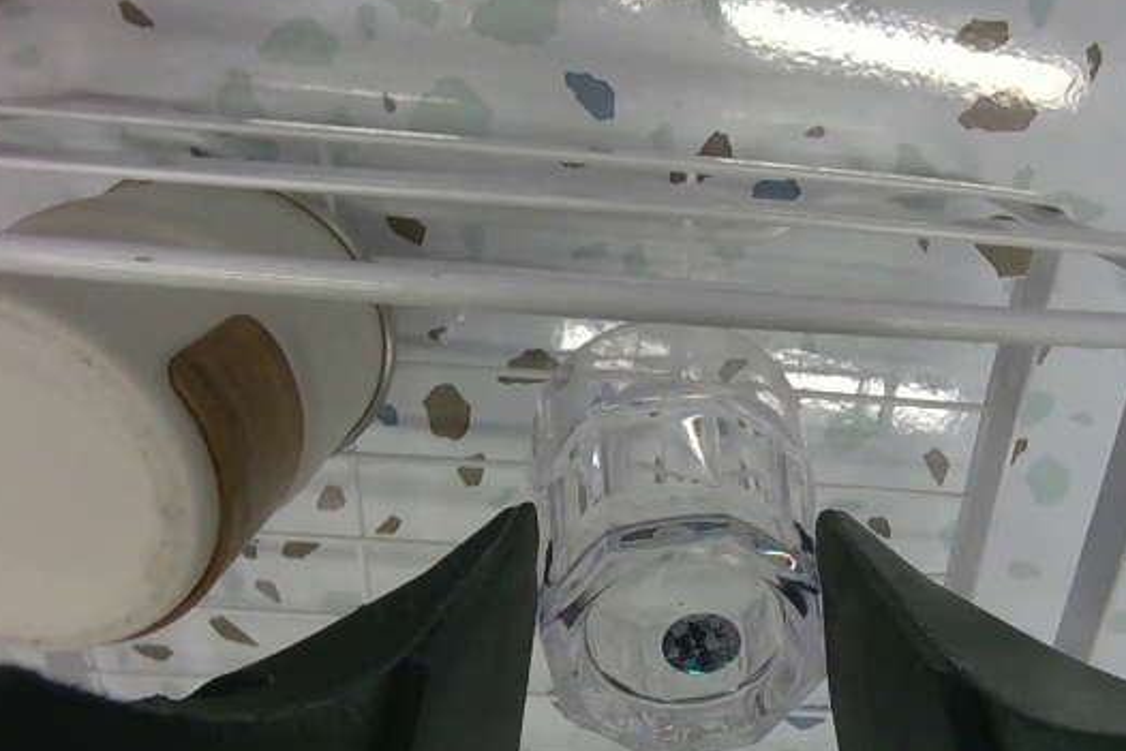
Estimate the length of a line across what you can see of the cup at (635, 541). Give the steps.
True span: about 4.4 cm
Opposite edges: (542, 546), (809, 532)
Span in the image = sqrt((809 - 542)^2 + (546 - 532)^2) = 267 px
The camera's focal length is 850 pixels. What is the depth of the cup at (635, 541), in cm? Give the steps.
Depth = focal length * true span / span in the image = 850 * 4.4 / 267 = 14.0 cm
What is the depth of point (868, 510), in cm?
28.2
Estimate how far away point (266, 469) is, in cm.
14.5
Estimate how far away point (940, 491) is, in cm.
28.0
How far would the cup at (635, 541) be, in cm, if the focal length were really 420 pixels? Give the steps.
Depth = focal length * true span / span in the image = 420 * 4.4 / 267 = 6.9 cm
